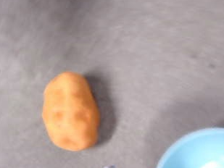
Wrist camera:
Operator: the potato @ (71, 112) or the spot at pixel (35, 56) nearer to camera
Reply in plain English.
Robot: Going with the potato @ (71, 112).
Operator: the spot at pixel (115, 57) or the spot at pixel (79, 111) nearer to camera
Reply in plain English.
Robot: Going with the spot at pixel (79, 111).
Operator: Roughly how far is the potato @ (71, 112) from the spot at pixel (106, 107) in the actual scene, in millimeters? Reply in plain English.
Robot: It comes to 60 mm.
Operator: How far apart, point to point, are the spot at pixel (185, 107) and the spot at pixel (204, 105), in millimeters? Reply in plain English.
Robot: Somewhere around 21 mm.
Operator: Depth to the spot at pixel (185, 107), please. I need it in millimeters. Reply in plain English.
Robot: Roughly 376 mm.
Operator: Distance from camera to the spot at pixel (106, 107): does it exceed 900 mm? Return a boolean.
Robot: False
